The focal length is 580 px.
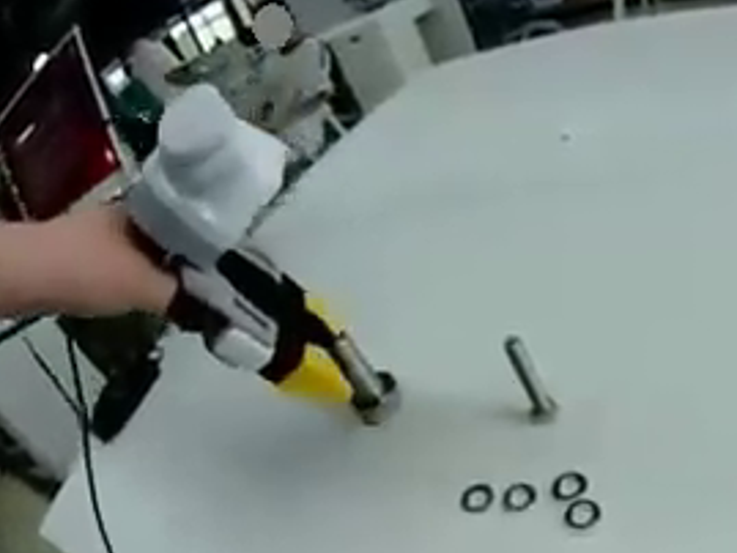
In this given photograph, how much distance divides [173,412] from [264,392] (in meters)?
0.14

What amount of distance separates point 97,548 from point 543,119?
2.326 ft

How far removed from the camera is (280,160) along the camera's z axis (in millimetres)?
303

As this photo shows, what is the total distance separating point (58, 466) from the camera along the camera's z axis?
190.8cm

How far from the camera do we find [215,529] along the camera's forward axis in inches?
15.60

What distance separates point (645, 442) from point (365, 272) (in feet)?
1.19

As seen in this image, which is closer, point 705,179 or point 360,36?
point 705,179

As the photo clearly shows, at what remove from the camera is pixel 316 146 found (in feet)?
8.74

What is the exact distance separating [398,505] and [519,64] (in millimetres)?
900

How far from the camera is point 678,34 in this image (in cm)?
83.3

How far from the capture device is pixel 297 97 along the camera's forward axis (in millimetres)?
2595

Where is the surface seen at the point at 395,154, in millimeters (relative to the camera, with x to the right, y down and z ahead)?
(36, -183, 862)

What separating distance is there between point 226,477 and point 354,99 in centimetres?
370.1

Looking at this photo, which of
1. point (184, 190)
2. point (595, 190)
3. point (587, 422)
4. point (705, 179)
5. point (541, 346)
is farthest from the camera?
point (595, 190)

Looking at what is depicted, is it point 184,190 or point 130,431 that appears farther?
point 130,431

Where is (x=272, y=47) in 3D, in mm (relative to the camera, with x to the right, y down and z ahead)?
(-495, -1078, 2576)

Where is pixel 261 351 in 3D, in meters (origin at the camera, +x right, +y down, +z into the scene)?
(-0.061, 0.040, 0.324)

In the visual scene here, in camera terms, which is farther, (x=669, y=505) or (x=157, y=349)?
(x=157, y=349)

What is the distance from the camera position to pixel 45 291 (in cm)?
28.5

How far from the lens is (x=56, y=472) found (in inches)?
75.18

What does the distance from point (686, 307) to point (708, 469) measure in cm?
12.9

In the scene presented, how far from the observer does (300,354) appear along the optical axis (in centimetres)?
34.3

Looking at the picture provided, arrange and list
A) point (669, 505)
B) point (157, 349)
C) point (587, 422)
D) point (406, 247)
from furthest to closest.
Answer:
point (157, 349)
point (406, 247)
point (587, 422)
point (669, 505)
